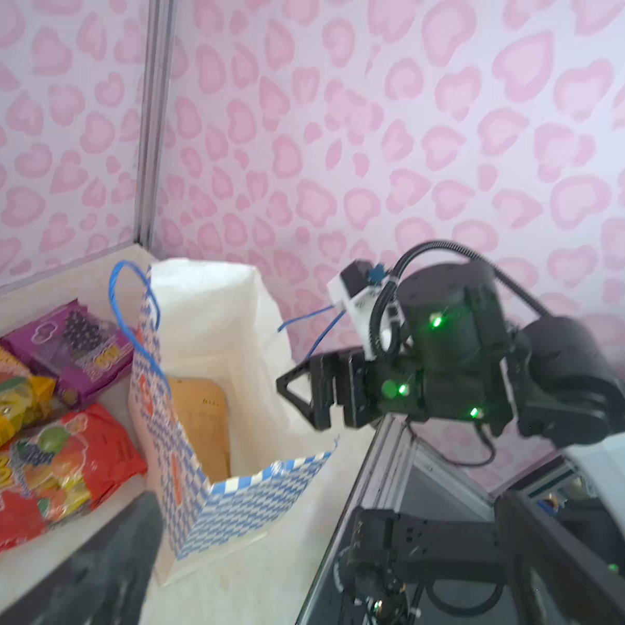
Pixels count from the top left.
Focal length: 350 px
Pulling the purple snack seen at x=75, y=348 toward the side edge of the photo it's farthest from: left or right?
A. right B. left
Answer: A. right
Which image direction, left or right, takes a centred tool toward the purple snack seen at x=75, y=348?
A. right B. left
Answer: B. left
